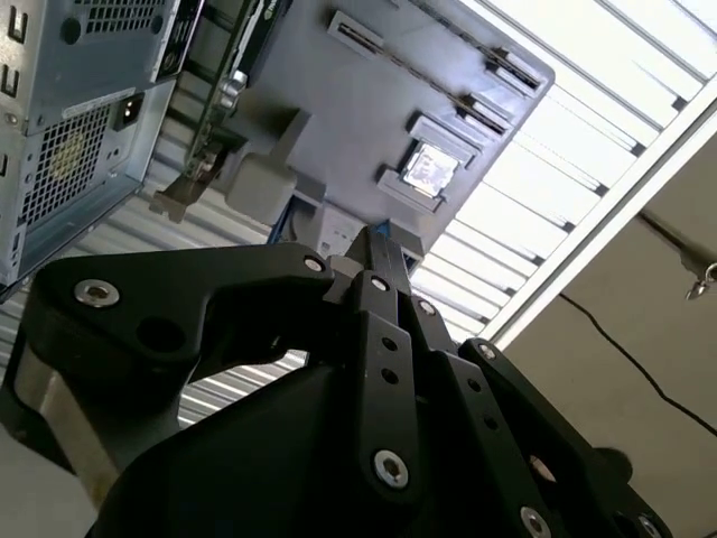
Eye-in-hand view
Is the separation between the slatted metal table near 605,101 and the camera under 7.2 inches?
No
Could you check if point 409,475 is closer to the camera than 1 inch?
No
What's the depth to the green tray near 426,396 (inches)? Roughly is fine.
This photo doesn't show any green tray.
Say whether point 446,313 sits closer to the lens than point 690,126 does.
No
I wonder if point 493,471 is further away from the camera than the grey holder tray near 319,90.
No
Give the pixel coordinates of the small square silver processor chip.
429,169
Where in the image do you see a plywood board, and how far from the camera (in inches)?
I can't see the plywood board here.
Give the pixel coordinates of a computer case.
67,135
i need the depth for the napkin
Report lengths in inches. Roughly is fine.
This photo doesn't show any napkin.
